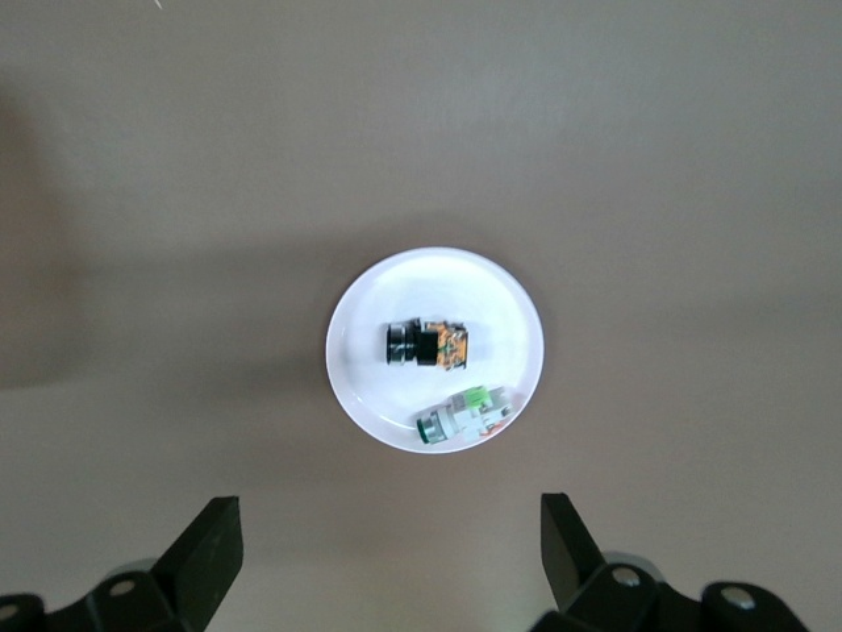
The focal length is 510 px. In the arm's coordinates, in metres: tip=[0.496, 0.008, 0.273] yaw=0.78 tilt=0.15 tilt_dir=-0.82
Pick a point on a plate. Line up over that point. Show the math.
Plate: at (428, 283)
Going straight down, the gripper lands at: (408, 302)
Offset right in the image ≈ 0.017 m
Offset up in the image ≈ 0.016 m
Image right, in the arm's axes = (cos(yaw), sin(yaw)) = (cos(0.78), sin(0.78)) = (0.711, 0.703)
Image up, in the arm's axes = (-sin(yaw), cos(yaw)) = (-0.703, 0.711)
Move = offset right × image right + offset up × image up = 0.017 × (0.711, 0.703) + 0.016 × (-0.703, 0.711) = (0.001, 0.023) m
Target = tip + move = (0.496, 0.008) + (0.001, 0.023) = (0.497, 0.031) m
Distance to move = √(0.001² + 0.023²) = 0.023 m
Already lined up (within 0.02 m)? 0.023 ≥ 0.02, so no
